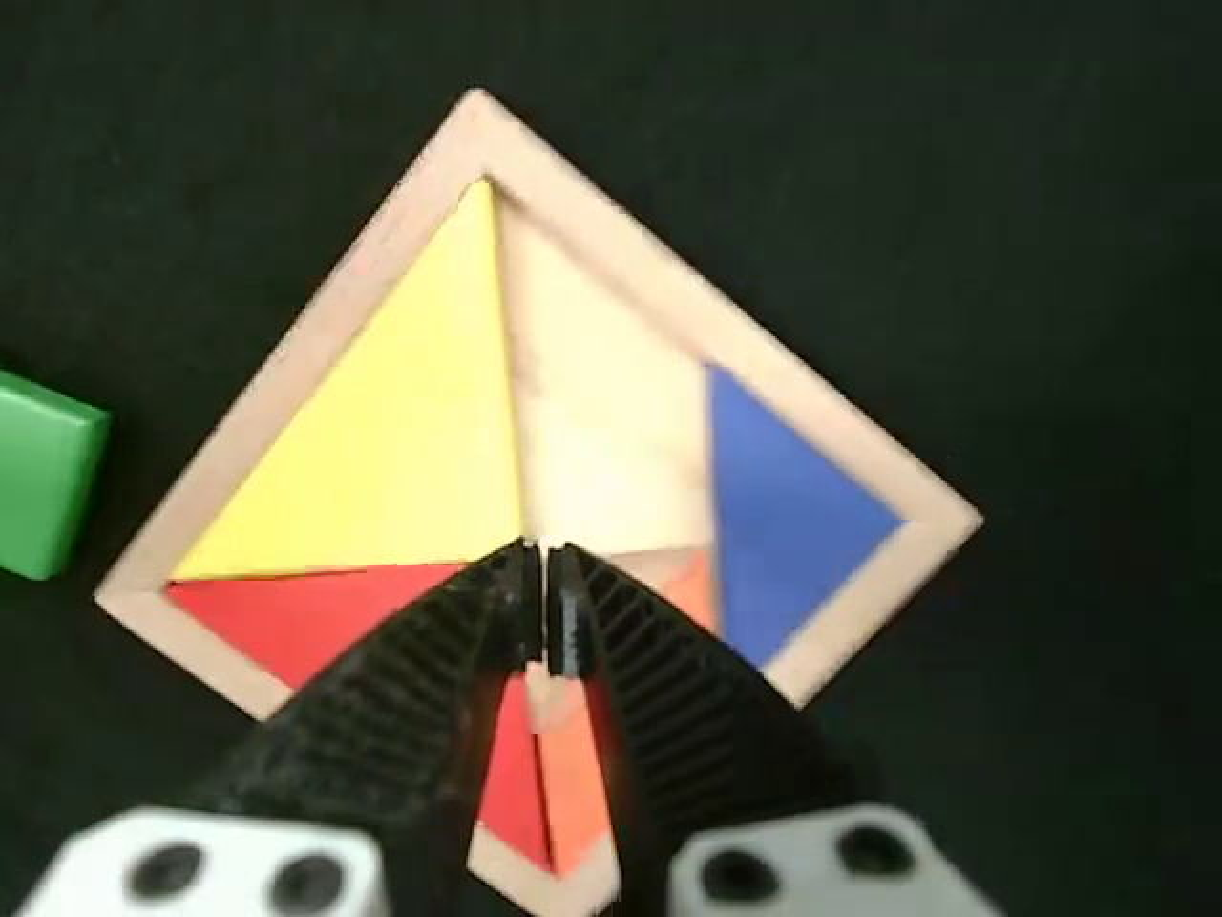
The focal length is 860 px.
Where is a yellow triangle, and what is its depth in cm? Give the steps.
Position in the image: (392, 469)
Endpoints: (327, 378), (521, 528)
Apparent span = √((521 − 327)² + (528 − 378)²) = 245 px
Physical span ≈ 4.7 cm
Depth = focal length × physical span / apparent span = 860 × 4.7 / 245 = 16.5 cm
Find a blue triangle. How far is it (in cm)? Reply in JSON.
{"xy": [799, 524], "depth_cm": 17.4}
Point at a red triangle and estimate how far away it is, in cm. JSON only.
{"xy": [291, 621], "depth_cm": 17.8}
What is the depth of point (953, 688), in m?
0.19
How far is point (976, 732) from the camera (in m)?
0.19
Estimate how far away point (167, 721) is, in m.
0.19
